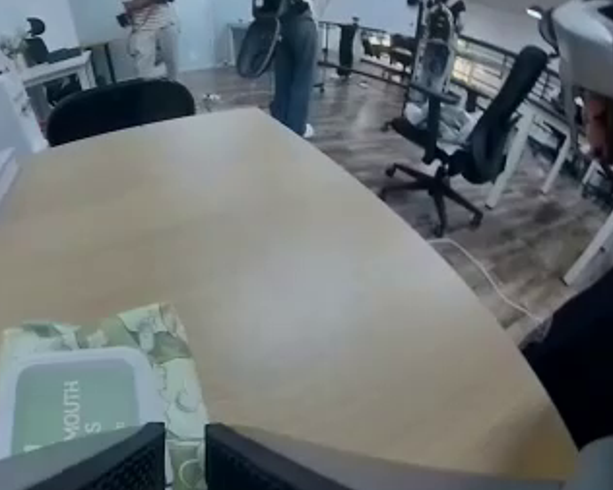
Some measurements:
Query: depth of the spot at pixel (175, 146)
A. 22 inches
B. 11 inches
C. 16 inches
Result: C.
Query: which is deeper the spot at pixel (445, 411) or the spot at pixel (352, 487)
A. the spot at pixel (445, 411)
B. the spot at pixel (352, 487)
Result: A.
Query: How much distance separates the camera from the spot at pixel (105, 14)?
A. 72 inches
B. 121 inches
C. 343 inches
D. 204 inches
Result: B.
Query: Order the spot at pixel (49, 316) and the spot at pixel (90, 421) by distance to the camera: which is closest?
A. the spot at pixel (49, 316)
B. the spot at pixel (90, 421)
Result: B.
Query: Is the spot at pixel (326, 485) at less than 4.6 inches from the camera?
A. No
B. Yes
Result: B.
